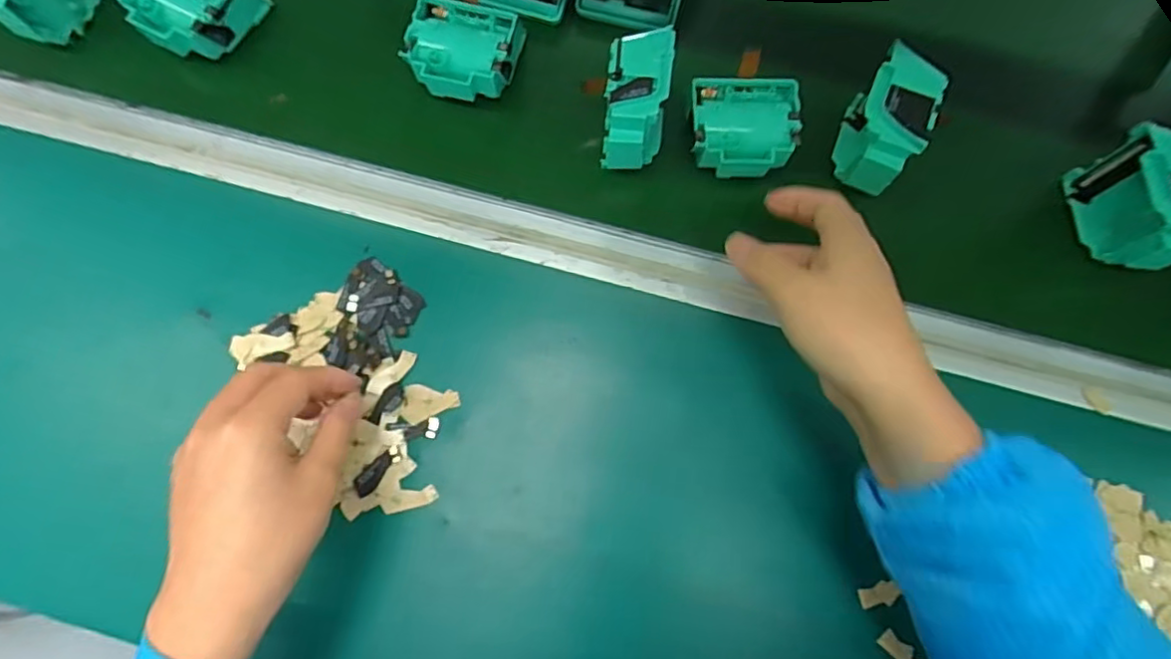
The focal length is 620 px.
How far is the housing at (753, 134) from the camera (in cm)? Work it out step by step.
Endpoints: (691, 126), (802, 126)
Actual size ≈ 7.7 cm
Apparent size = 802 − 691 = 111 px
Distance = focal length × actual size ÷ apparent size = 620 × 7.7 ÷ 111 = 43.0 cm
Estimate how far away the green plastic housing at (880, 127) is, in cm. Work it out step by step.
Endpoints: (931, 63), (845, 185)
Actual size ≈ 10.0 cm
Apparent size = √((931 − 845)² + (185 − 63)²) = 149 px
Distance = focal length × actual size ÷ apparent size = 620 × 10.0 ÷ 149 = 41.6 cm
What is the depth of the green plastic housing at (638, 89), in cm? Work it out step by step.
Endpoints: (644, 32), (629, 169)
Actual size ≈ 9.5 cm
Apparent size = √((644 − 629)² + (169 − 32)²) = 138 px
Distance = focal length × actual size ÷ apparent size = 620 × 9.5 ÷ 138 = 42.7 cm
